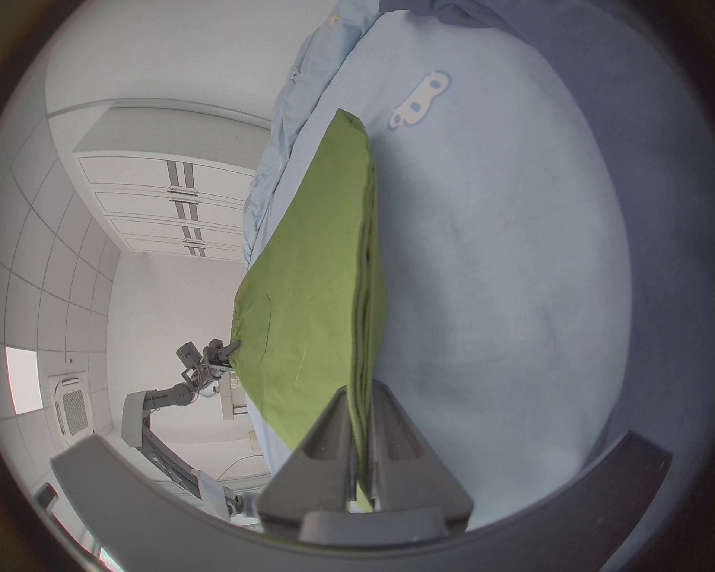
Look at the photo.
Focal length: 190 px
What's the range from the camera to the point at (383, 216) (centimetres)?
Maybe 11.4 cm.
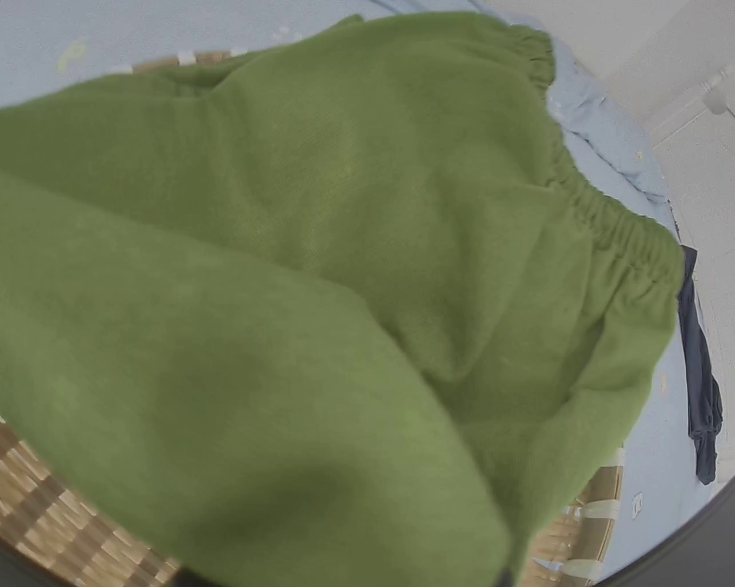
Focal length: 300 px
What's the range from the camera to the point at (492, 171) (centimetres)?
Maybe 9.1 cm.
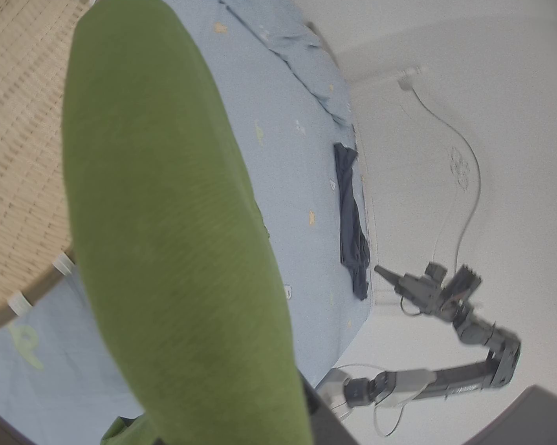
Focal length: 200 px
What's the range from the camera to the point at (273, 97) (centimetres)?
Maybe 42.8 cm.
